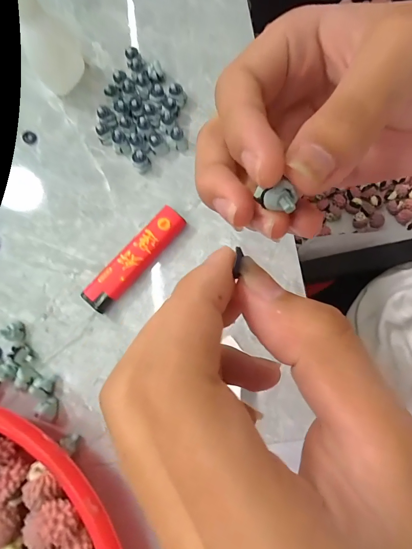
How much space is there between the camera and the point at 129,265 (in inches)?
7.55

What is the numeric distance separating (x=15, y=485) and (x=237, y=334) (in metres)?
0.144

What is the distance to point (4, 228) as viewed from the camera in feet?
0.697

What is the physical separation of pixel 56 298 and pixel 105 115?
12.8 centimetres

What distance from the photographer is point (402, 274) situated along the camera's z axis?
340mm

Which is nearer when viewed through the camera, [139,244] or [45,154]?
[139,244]

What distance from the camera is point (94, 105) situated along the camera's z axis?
8.94 inches

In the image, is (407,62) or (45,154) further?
(45,154)

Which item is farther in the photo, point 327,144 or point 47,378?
point 47,378

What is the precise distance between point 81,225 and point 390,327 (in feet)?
0.925

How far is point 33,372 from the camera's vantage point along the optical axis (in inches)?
7.47

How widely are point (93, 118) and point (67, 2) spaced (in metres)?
0.106

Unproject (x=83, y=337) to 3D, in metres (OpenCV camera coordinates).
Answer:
(-0.077, 0.040, 0.195)

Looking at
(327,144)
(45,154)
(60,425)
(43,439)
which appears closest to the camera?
(327,144)

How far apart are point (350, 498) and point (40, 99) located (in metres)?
0.286

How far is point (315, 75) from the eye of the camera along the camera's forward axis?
0.115 m

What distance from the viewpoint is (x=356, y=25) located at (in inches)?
4.09

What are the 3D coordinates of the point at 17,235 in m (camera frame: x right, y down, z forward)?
(-0.128, -0.026, 0.211)

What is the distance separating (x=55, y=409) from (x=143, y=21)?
0.279 metres

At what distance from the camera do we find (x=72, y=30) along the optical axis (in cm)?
23.8

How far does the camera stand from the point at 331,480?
0.221ft

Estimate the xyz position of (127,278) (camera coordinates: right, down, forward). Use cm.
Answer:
(-4.8, 0.2, 19.1)

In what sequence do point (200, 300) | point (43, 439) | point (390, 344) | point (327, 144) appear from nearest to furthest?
1. point (200, 300)
2. point (327, 144)
3. point (43, 439)
4. point (390, 344)
